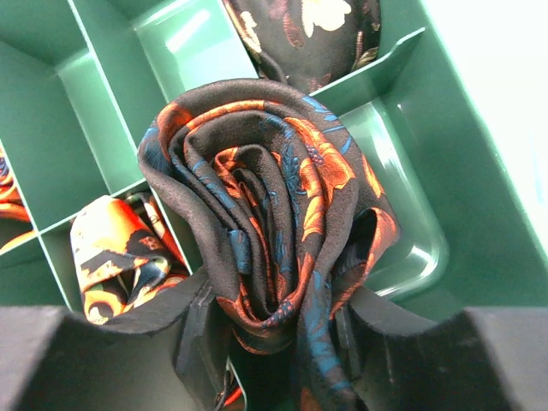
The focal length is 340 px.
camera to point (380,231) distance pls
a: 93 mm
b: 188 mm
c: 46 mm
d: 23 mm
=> a
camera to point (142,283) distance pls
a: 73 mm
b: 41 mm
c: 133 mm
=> c
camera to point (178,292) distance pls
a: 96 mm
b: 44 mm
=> a
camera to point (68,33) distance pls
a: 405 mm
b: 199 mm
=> b
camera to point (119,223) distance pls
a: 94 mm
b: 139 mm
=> b
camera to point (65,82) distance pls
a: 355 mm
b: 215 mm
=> b
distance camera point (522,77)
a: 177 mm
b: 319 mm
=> a
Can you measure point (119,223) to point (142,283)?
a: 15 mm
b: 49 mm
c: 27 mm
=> c
